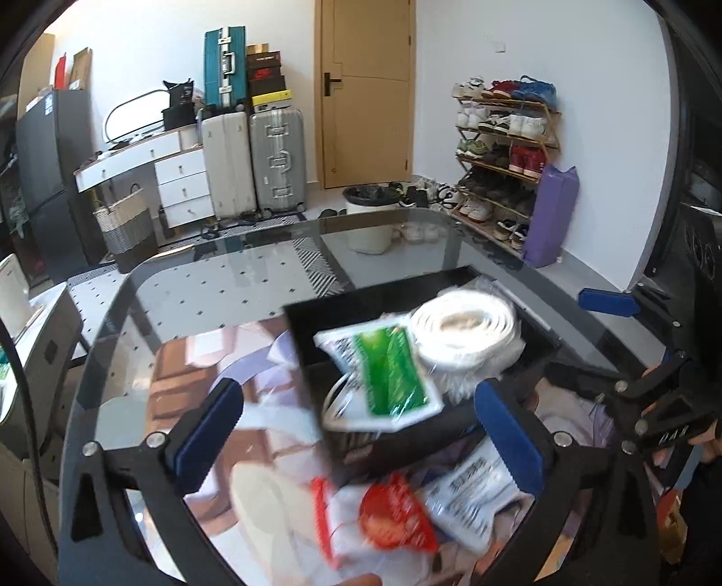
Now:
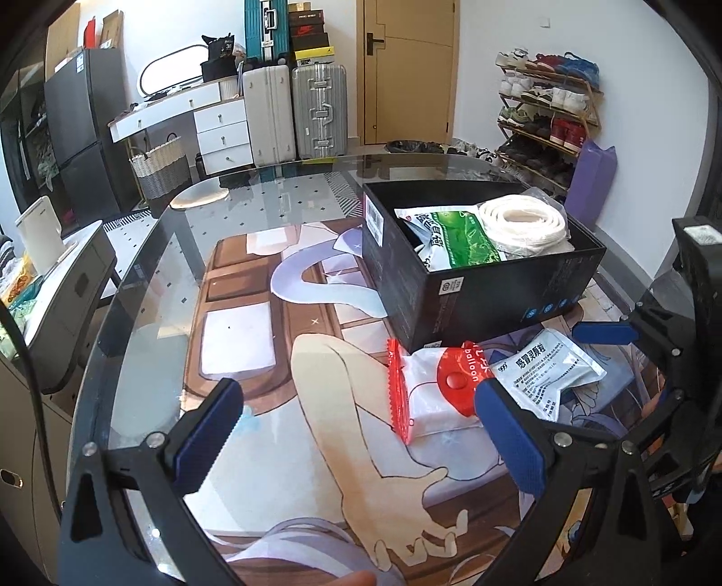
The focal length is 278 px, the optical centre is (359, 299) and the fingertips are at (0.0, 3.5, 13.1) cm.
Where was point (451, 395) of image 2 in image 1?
[372, 535]
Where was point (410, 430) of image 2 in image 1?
[336, 560]
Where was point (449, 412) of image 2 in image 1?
[371, 548]
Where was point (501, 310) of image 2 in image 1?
[433, 435]
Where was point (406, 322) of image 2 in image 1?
[328, 460]
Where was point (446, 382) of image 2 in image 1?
[366, 525]
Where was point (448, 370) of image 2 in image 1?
[369, 514]
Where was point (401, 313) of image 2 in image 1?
[325, 449]
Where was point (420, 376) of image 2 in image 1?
[342, 517]
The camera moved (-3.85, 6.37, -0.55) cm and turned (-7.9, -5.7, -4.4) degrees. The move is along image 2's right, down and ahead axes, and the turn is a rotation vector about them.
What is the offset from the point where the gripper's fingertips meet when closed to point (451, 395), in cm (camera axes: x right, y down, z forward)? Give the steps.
Match in image 1: (372, 535)
Lens distortion: too large to triangulate
Depth: about 13.4 cm
Right of the camera: about 4.8 cm
Down from the camera: about 5.0 cm
Offset = (right, down, depth) - fingertips = (4.8, 5.0, 13.4) - (0.0, 3.5, 13.1) = (4.8, 1.5, 0.3) cm
Between the fingers? maybe
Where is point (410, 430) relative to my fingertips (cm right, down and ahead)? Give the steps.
Match in image 1: (336, 560)
Lens distortion: too large to triangulate
Depth: about 12.7 cm
Right of the camera: about 2.5 cm
Down from the camera: about 6.6 cm
Offset = (right, down, depth) - fingertips = (2.5, 6.6, 12.7) - (0.0, 3.5, 13.1) = (2.5, 3.1, -0.4) cm
Between the fingers? no
